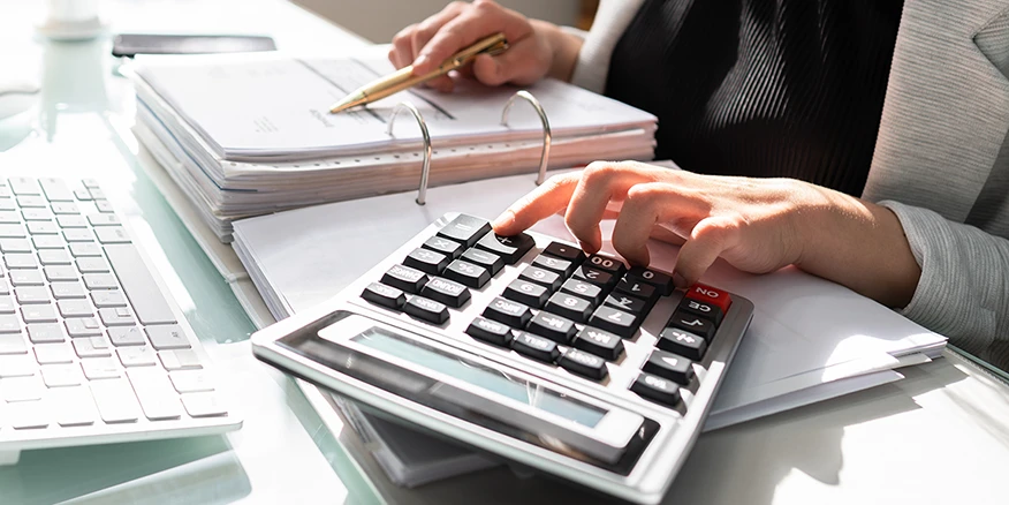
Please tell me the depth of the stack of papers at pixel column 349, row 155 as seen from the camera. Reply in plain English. 67.2 cm from the camera.
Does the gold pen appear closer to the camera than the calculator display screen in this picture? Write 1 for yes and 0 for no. 0
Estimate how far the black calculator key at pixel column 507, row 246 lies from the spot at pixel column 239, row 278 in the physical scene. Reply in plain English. I get 12.6 cm.
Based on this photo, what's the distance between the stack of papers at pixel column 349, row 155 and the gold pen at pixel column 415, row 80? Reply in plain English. 13.1 cm or so.
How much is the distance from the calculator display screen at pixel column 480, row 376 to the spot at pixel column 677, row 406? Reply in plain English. Best guess: 7.2 cm.
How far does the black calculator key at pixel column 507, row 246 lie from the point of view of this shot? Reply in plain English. About 57.6 cm.
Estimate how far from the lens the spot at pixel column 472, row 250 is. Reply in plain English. Depth: 56.5 cm.
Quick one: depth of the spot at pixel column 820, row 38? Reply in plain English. I'd estimate 76.1 cm.
